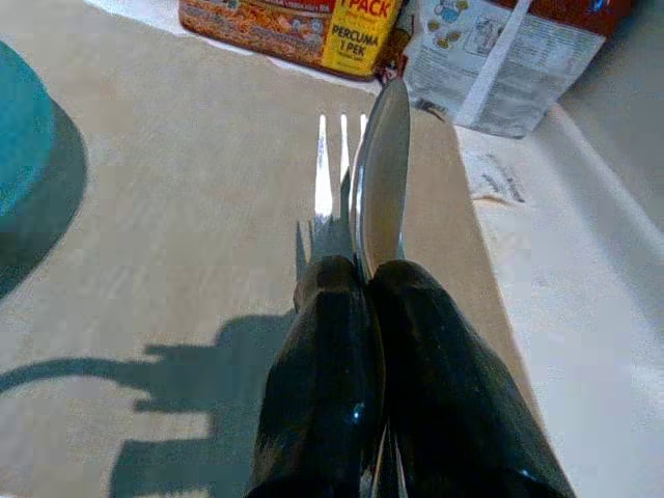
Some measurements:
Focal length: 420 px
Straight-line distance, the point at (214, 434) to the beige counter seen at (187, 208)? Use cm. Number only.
10.8
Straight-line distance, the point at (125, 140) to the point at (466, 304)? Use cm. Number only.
19.9
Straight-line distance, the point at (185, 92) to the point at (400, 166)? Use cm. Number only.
19.7
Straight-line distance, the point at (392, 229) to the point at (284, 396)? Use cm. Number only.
8.0
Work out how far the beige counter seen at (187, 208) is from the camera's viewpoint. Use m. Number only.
0.204
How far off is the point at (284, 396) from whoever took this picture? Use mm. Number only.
62
